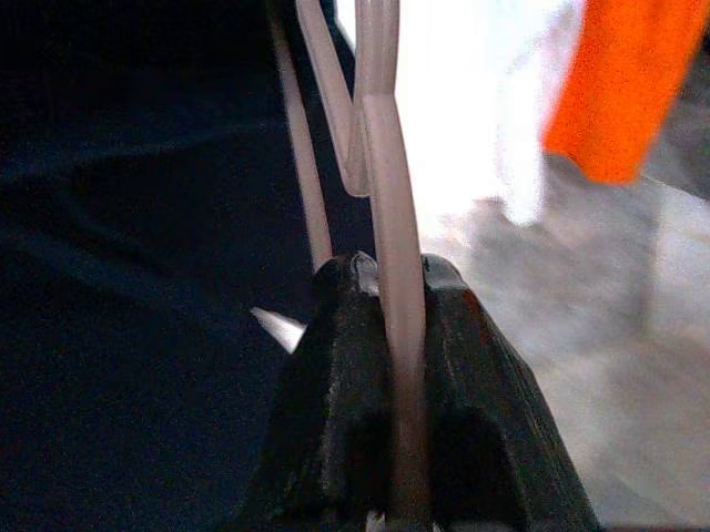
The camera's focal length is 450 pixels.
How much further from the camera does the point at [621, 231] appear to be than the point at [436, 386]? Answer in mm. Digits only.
779
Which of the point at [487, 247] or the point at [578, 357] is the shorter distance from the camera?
point at [578, 357]
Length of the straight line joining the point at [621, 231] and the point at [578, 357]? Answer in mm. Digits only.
273
